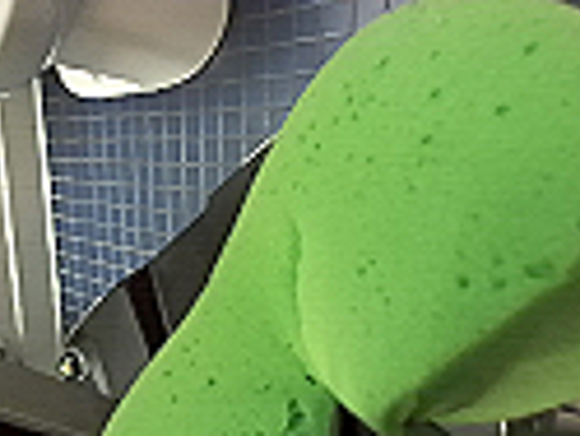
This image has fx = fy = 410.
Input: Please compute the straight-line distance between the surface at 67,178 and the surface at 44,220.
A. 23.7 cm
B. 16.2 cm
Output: B. 16.2 cm
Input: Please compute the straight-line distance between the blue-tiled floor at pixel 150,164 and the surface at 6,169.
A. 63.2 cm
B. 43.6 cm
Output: B. 43.6 cm
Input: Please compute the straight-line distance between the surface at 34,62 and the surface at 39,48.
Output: 2.0 cm.
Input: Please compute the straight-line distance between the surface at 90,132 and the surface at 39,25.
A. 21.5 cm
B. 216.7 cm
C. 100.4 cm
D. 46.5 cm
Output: D. 46.5 cm
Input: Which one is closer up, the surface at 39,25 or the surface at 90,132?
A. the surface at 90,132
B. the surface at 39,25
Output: B. the surface at 39,25
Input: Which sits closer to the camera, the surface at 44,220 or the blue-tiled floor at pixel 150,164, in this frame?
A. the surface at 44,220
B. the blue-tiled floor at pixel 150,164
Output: B. the blue-tiled floor at pixel 150,164
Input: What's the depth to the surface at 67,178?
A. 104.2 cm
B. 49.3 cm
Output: A. 104.2 cm
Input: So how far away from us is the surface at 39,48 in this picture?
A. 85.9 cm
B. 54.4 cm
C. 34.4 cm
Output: B. 54.4 cm
